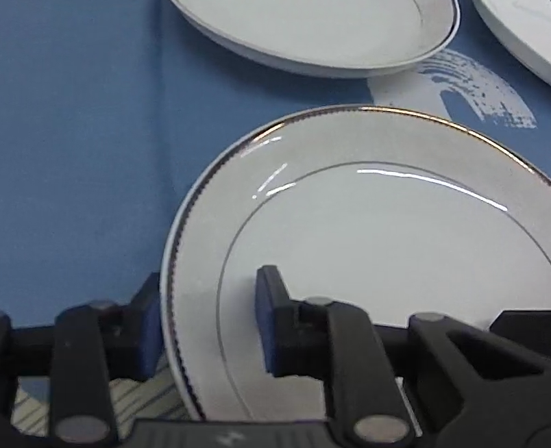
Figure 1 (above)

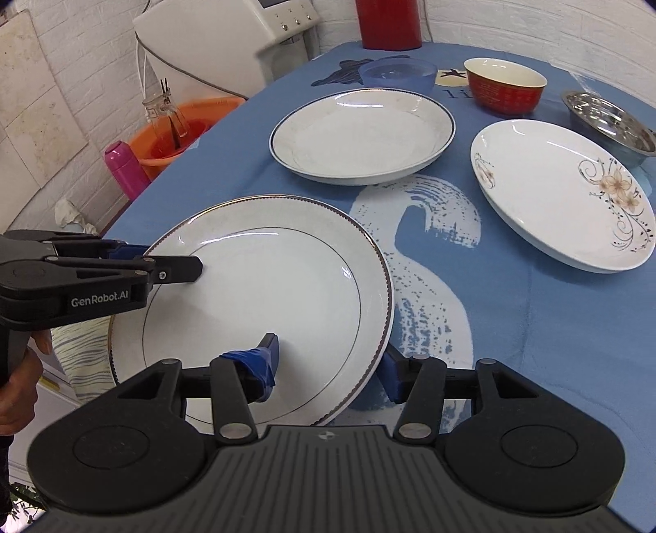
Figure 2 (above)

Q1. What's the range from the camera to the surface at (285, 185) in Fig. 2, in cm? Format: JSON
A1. {"answer_cm": 27.9}

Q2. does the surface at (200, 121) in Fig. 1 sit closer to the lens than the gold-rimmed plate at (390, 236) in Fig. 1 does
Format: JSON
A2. {"answer": false}

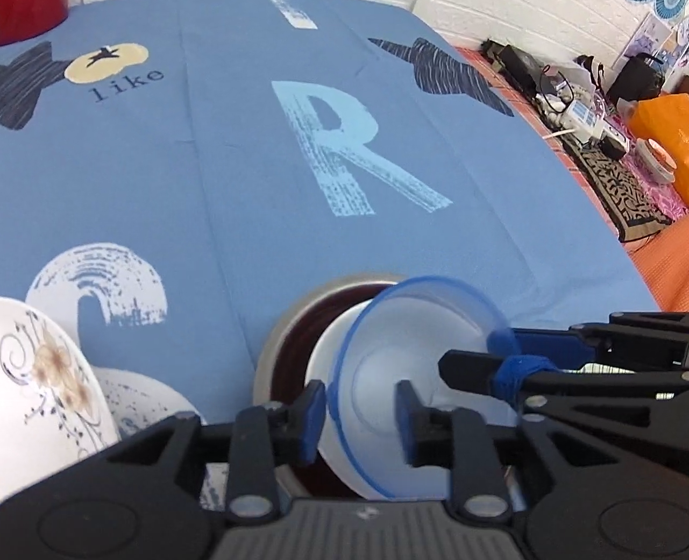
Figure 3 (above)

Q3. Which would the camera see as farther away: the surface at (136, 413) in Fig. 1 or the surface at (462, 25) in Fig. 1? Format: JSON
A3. {"answer": "surface at (462, 25) in Fig. 1"}

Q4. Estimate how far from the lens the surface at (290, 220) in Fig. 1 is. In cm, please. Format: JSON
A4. {"answer_cm": 19.0}

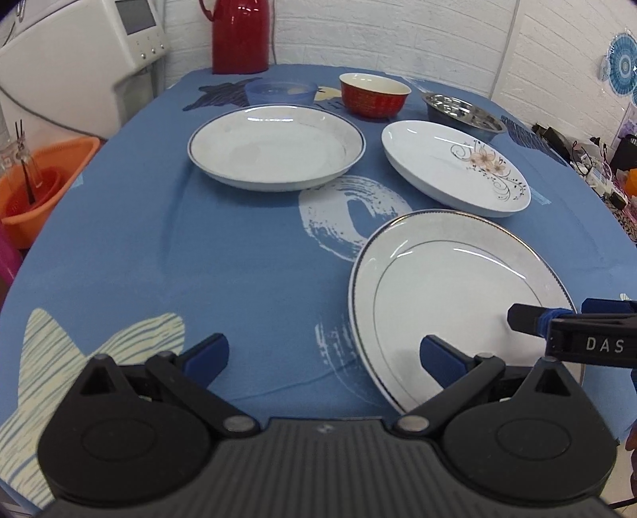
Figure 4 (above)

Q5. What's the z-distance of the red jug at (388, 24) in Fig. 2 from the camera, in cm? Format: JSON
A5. {"answer_cm": 49.1}

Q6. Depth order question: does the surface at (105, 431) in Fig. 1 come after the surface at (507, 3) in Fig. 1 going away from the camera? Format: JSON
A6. {"answer": false}

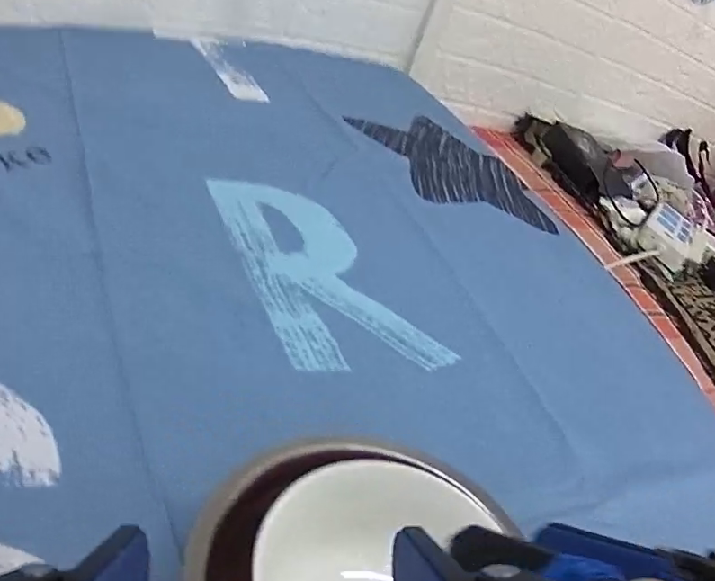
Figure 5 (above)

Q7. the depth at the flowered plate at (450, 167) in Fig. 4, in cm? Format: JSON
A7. {"answer_cm": 32.7}

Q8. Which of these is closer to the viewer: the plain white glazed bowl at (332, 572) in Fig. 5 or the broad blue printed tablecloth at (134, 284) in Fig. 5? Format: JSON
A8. {"answer": "plain white glazed bowl"}

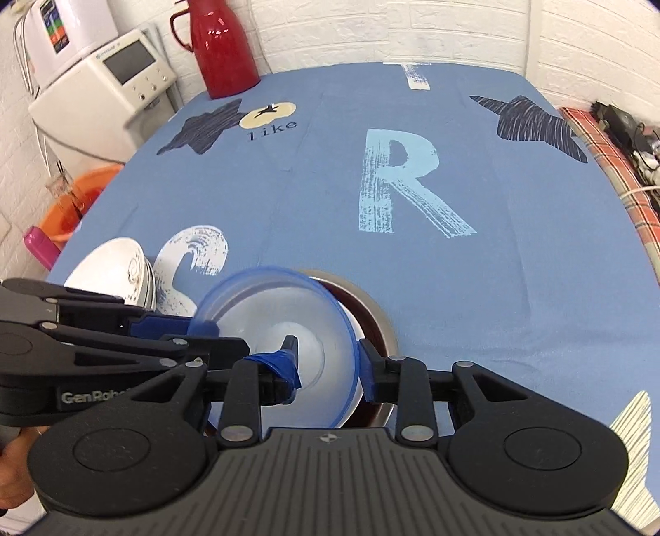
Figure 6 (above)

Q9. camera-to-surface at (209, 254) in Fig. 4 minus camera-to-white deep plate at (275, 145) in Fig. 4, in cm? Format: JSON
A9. {"answer_cm": -9.9}

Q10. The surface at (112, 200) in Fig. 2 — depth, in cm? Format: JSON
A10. {"answer_cm": 79.4}

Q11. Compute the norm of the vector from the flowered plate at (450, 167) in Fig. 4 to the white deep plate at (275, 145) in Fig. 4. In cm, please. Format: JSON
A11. {"answer_cm": 20.8}

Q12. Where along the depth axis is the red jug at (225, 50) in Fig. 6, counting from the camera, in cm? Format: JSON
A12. {"answer_cm": 56.1}

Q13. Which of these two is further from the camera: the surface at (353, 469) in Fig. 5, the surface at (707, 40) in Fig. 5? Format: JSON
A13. {"answer": "surface at (707, 40) in Fig. 5"}

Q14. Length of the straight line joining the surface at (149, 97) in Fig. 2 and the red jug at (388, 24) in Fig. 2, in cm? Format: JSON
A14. {"answer_cm": 59.5}

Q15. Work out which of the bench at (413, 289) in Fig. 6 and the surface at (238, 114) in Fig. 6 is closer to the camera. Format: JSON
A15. {"answer": "bench at (413, 289) in Fig. 6"}

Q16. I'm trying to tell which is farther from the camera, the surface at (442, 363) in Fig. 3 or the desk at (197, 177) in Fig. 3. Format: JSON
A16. {"answer": "desk at (197, 177) in Fig. 3"}

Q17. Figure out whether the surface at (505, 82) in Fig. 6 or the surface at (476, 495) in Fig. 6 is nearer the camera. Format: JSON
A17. {"answer": "surface at (476, 495) in Fig. 6"}

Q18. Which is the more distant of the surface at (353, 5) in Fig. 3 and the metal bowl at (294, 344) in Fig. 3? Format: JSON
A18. {"answer": "surface at (353, 5) in Fig. 3"}

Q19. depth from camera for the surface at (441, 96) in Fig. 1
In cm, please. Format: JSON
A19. {"answer_cm": 27.2}

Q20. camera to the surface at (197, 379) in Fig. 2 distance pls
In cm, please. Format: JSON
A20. {"answer_cm": 8.4}

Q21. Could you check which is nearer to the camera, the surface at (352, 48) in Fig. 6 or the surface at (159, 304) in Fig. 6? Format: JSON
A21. {"answer": "surface at (159, 304) in Fig. 6"}

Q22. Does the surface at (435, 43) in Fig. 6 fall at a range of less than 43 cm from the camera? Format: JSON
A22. {"answer": false}

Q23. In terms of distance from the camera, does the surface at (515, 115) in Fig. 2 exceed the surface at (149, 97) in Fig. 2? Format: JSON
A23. {"answer": false}

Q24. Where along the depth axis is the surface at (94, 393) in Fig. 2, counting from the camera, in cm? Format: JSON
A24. {"answer_cm": 18.1}

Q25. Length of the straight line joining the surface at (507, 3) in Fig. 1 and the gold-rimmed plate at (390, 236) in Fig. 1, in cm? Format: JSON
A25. {"answer_cm": 25.2}

